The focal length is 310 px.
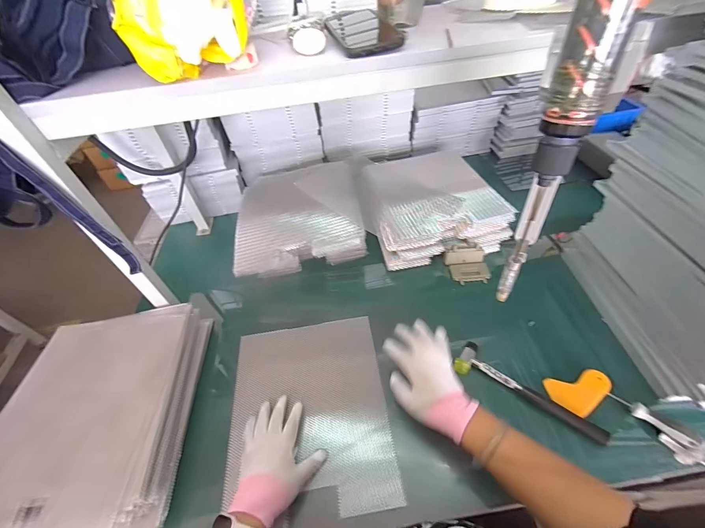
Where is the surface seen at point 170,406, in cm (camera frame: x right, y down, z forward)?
(-30.4, 23.9, 51.9)

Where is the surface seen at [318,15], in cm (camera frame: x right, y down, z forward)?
(-5.3, -38.9, 48.5)

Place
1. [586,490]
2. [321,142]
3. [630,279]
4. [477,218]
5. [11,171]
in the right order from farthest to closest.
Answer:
1. [321,142]
2. [477,218]
3. [630,279]
4. [11,171]
5. [586,490]

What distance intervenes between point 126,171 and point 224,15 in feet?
2.098

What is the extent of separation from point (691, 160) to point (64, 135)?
0.855 metres

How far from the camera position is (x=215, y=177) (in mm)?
864

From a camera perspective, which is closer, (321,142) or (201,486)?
(201,486)

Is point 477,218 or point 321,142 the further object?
point 321,142

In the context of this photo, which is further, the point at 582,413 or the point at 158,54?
the point at 582,413

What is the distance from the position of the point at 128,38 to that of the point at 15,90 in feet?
0.515

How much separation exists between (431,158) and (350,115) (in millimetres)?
273

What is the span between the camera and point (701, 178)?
0.402 metres

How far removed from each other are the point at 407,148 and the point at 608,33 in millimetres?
867

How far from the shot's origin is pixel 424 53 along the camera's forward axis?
41.7 cm

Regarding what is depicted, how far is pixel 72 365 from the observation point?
597 mm

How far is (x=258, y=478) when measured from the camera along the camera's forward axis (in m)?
0.447

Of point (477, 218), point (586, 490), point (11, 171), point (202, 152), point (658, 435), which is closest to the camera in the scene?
point (586, 490)

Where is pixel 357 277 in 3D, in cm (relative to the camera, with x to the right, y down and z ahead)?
(1.5, 3.8, 87.6)

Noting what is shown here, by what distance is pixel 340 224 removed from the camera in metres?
0.662

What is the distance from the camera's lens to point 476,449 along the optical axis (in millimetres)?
417

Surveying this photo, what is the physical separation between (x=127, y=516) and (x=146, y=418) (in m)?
0.124

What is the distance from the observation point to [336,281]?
2.792 ft

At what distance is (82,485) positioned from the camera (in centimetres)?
47.4
